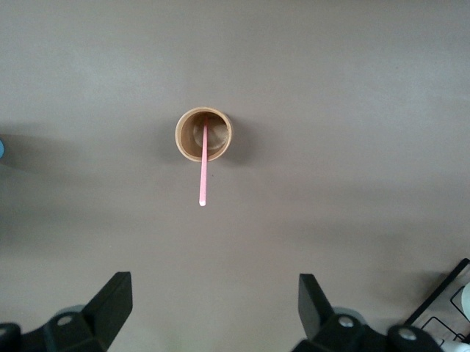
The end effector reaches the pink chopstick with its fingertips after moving 2.9 centimetres left, 2.2 centimetres up and 19.1 centimetres forward.
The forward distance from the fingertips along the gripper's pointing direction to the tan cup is 29.5 centimetres.
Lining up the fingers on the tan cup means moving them 6.3 centimetres left and 7.1 centimetres up.
